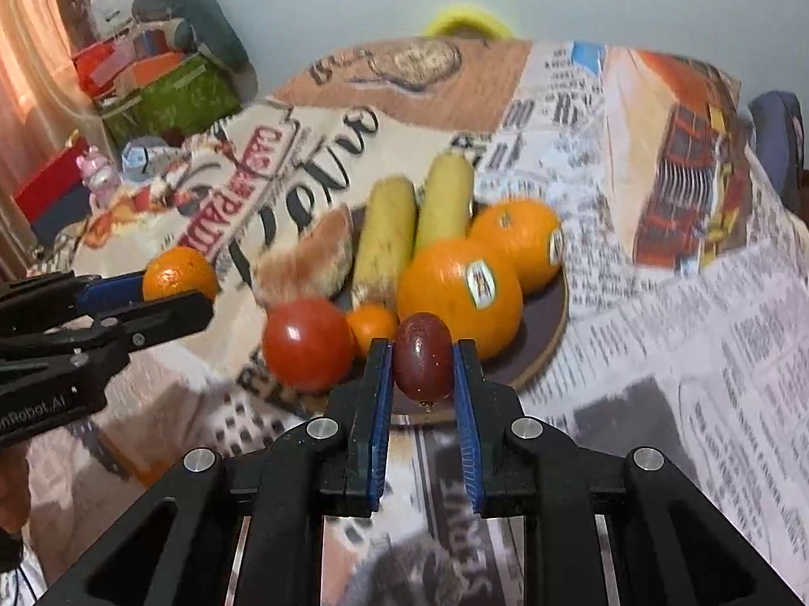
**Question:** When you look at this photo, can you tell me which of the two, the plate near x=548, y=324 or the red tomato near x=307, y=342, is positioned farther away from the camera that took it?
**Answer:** the plate

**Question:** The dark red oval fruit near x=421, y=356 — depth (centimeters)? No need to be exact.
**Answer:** I'd estimate 11 centimeters.

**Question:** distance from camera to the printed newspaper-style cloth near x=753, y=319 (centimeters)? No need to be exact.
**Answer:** It's about 20 centimeters away.

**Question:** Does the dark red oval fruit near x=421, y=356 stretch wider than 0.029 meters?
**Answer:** no

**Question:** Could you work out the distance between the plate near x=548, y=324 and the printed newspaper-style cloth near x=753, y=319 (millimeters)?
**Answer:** It's about 153 millimeters.

